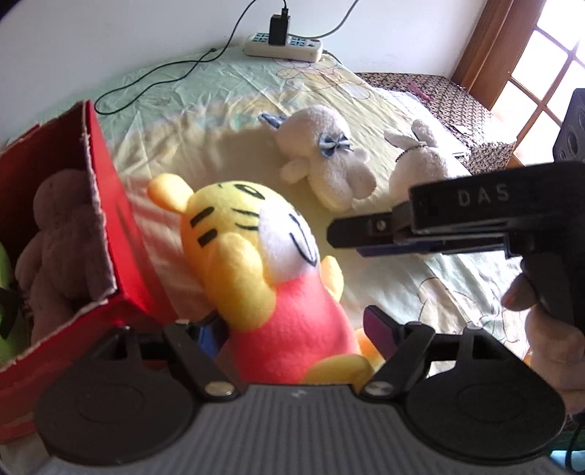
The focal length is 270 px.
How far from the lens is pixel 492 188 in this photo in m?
0.078

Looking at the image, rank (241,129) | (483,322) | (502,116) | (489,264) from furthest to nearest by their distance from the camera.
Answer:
1. (502,116)
2. (241,129)
3. (489,264)
4. (483,322)

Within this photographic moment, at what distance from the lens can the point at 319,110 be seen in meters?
0.259

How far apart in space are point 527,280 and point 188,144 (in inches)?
14.14

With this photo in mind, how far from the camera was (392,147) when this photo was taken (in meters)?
0.361

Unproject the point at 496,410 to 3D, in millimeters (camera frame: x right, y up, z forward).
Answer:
(46, -39, 42)

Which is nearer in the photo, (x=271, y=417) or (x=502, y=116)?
(x=271, y=417)

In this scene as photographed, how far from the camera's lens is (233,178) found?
285 millimetres

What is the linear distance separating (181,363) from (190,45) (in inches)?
24.86

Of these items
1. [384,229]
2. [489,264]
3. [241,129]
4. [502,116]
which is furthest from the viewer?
[502,116]

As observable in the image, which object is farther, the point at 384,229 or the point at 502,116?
the point at 502,116

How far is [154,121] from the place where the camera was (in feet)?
1.062

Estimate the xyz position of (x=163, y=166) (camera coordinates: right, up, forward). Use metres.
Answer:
(-0.160, 0.089, 0.279)

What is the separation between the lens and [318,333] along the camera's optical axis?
0.127 meters

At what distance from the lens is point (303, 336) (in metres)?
0.125

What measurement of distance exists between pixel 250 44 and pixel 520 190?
0.578 metres

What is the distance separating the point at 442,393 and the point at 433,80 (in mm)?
1226

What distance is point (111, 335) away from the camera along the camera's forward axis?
0.077m

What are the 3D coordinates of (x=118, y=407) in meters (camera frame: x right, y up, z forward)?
(-0.043, -0.038, 0.044)

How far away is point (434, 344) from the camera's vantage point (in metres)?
0.086

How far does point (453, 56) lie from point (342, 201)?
1.224 meters

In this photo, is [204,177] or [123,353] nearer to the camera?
[123,353]

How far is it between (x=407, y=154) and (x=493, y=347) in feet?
0.777
